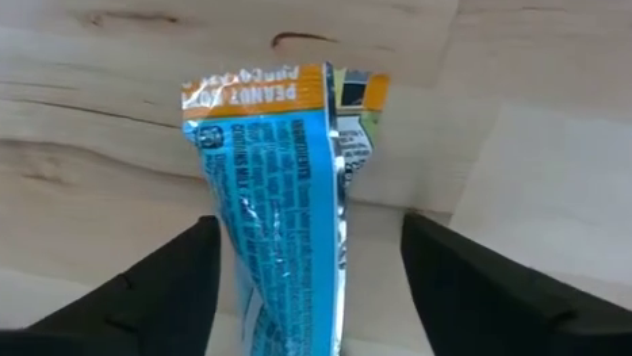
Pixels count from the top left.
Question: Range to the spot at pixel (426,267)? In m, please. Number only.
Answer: 0.097

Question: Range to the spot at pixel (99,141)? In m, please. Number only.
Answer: 0.106

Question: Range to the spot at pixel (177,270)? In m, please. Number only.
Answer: 0.074

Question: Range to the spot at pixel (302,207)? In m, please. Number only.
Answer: 0.083

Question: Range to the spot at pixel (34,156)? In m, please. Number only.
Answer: 0.111

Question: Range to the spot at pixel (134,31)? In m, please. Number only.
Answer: 0.088

